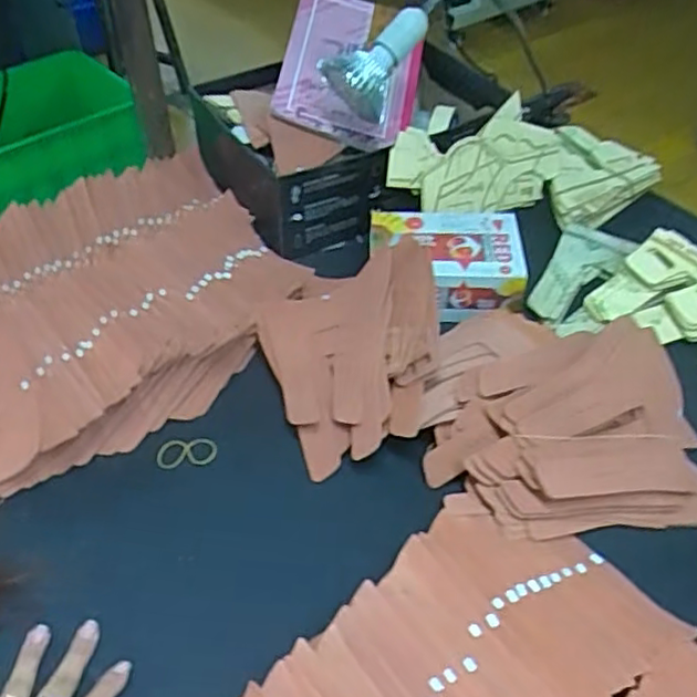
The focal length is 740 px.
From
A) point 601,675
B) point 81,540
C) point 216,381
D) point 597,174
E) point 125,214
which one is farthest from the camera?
point 597,174

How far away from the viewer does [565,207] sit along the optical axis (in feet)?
2.930

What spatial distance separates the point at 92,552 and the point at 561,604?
37.0 cm

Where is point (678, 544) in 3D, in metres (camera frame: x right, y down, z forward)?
(0.268, 0.159, 0.602)

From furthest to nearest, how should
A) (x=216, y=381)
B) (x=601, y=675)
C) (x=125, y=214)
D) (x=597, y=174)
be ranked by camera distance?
(x=597, y=174) → (x=125, y=214) → (x=216, y=381) → (x=601, y=675)

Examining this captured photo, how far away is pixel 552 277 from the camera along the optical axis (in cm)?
82.2

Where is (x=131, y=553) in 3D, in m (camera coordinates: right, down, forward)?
(-0.178, 0.168, 0.608)

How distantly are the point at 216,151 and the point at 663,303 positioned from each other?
0.521 m

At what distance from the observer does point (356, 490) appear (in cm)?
64.5

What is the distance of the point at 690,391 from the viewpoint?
0.721 meters

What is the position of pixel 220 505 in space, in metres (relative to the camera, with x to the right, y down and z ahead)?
(-0.111, 0.136, 0.643)

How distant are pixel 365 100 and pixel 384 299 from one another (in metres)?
0.253

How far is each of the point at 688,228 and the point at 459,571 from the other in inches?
19.89

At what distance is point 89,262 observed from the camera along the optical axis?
76.3 centimetres

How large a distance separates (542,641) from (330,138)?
61.2 centimetres

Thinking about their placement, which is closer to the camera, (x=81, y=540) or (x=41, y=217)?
(x=81, y=540)

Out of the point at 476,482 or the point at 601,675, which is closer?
the point at 601,675

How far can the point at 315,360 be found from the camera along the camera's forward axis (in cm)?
70.4

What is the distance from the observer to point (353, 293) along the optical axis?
74.5 centimetres

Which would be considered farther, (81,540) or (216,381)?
(216,381)

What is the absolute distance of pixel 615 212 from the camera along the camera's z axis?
0.920 m

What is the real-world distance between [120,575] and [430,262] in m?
0.408

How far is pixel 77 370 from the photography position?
0.661 meters
